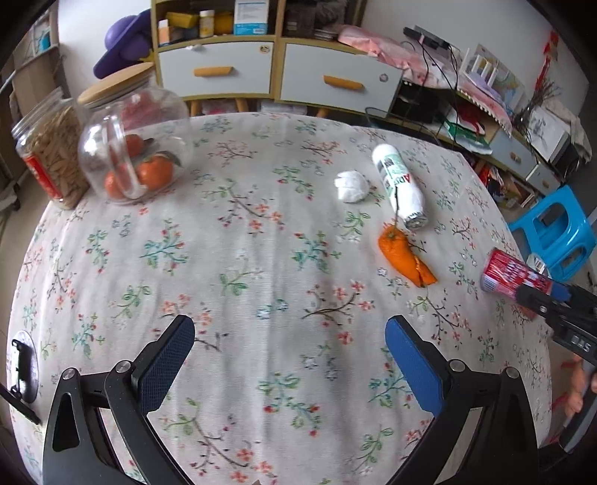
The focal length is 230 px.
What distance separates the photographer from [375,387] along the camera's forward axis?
13.6 cm

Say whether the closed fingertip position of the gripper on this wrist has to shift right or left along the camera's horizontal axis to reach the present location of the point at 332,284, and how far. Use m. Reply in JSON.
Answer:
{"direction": "right", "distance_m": 0.032}

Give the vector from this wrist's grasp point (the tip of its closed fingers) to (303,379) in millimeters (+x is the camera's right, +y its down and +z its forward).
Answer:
(8, 50, 4)

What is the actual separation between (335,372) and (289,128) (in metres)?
0.286

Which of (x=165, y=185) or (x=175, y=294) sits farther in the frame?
(x=165, y=185)

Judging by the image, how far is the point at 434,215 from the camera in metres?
0.236

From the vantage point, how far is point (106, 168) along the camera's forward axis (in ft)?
0.486

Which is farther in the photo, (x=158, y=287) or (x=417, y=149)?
(x=417, y=149)

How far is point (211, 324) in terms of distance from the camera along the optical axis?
0.146m

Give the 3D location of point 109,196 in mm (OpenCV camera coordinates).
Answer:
(-187, -57, 174)

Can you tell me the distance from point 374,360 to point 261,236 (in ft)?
0.434

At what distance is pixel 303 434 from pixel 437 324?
14.3 cm

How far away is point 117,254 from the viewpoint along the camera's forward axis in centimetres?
16.1

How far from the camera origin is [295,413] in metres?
0.122

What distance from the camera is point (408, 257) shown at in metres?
0.182

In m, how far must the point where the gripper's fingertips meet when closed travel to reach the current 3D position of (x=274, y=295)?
0.035

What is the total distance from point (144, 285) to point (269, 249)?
0.107m

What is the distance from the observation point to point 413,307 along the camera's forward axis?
174 millimetres

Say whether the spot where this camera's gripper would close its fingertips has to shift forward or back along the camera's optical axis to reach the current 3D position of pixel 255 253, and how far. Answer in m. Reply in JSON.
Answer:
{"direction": "forward", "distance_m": 0.048}

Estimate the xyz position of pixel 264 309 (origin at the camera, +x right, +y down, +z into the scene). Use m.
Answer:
(-0.019, 0.040, 0.157)

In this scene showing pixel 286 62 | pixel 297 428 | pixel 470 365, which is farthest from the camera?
pixel 286 62

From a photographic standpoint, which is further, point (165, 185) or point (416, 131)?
point (416, 131)

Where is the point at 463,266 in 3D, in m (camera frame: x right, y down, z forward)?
(0.192, 0.016, 0.203)

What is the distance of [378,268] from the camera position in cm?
18.9

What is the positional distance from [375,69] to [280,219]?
639 mm

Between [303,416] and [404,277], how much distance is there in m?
0.143

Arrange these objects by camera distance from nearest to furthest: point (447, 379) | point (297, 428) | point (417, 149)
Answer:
point (447, 379) → point (297, 428) → point (417, 149)
